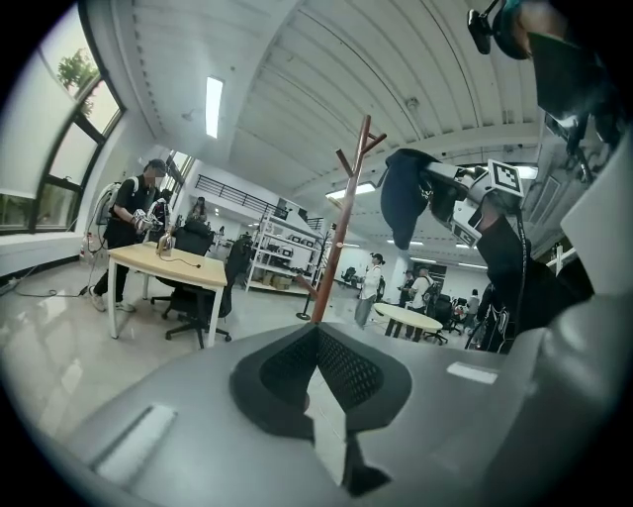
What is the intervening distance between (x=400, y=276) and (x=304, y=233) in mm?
3664

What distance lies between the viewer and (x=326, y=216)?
475.3 centimetres

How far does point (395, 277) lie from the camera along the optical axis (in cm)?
471.5

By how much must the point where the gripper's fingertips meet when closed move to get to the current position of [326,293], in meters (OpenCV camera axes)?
(0.028, 0.068, 0.314)

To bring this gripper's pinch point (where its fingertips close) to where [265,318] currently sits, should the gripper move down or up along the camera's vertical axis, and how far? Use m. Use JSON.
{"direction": "down", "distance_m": 0.987}

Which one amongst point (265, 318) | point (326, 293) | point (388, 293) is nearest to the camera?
point (326, 293)

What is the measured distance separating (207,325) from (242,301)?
1.306m

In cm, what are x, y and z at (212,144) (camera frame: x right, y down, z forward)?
(-202.4, -214.4, 221.6)

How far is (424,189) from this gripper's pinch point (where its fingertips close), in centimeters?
31.8

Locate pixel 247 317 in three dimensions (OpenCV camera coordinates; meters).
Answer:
(-0.995, 0.975, 2.013)

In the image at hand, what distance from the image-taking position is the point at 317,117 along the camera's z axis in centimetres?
151.7

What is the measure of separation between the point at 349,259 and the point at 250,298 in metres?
3.635

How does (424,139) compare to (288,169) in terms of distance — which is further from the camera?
(288,169)

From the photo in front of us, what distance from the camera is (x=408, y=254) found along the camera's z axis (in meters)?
5.070

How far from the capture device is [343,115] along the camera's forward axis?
1394 millimetres

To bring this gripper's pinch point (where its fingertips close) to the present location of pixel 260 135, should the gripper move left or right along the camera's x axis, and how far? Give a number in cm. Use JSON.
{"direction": "left", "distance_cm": 90.1}

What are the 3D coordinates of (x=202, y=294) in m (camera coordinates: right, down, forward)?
(-0.884, 0.335, 0.990)

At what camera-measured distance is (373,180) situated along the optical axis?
98.83 inches

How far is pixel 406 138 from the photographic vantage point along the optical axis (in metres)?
1.393

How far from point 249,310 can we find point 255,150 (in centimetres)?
294.7

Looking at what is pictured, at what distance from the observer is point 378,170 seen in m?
2.199

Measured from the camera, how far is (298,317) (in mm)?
2593

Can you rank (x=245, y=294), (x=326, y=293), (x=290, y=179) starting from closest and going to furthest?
1. (x=326, y=293)
2. (x=245, y=294)
3. (x=290, y=179)

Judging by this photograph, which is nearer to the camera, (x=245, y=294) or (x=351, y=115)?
(x=351, y=115)

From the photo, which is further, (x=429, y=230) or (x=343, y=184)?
(x=429, y=230)

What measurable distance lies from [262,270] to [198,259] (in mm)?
2202

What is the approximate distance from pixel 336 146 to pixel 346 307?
3937 mm
